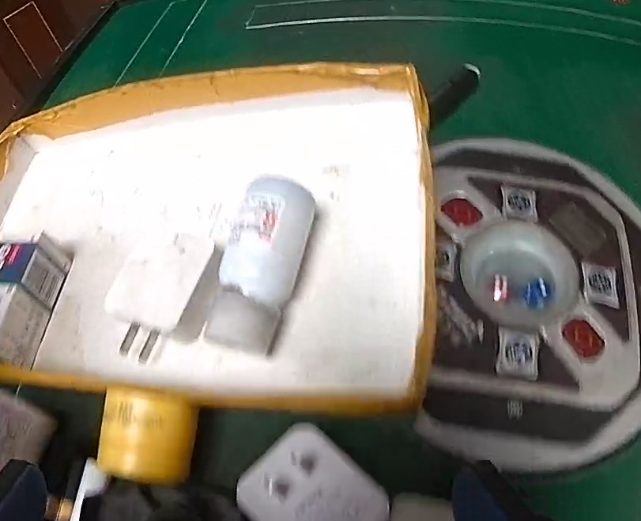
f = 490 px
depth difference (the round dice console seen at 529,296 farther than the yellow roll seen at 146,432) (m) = 0.06
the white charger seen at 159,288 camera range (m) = 0.21
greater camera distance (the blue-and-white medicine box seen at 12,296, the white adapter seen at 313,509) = blue-and-white medicine box
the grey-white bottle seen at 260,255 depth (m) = 0.20
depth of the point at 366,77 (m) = 0.26
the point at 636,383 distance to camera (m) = 0.19
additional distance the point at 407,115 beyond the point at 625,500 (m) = 0.10
